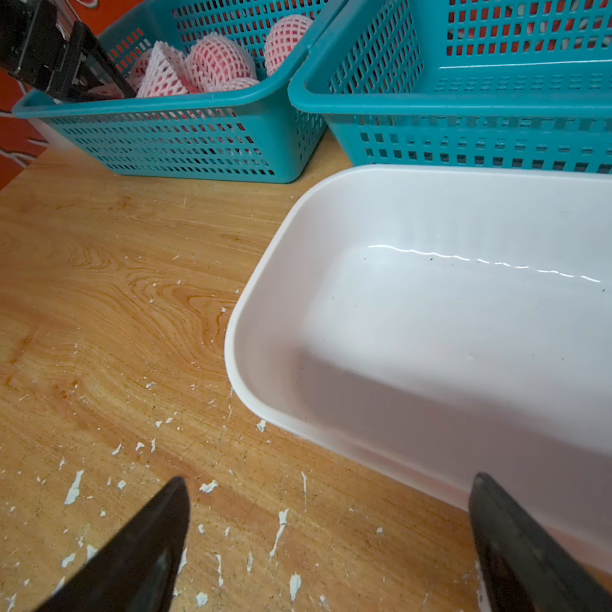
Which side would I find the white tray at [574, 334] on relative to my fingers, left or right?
Right
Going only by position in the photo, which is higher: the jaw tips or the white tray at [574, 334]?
The white tray at [574, 334]
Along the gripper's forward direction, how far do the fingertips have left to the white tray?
10.8 centimeters
